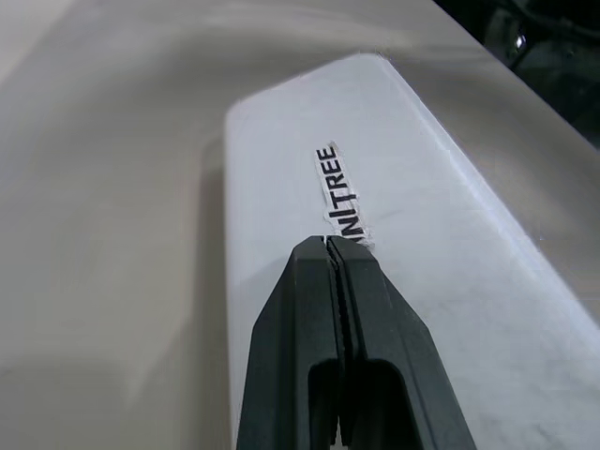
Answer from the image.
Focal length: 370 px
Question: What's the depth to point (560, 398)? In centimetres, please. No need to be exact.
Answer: About 8 centimeters.

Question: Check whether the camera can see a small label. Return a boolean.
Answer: True

